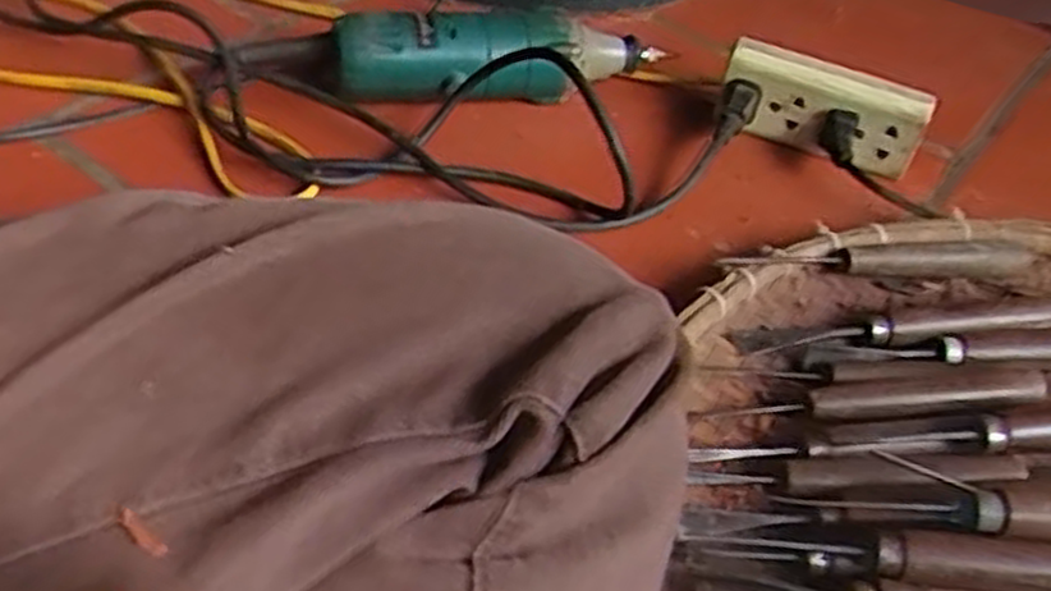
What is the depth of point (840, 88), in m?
0.626
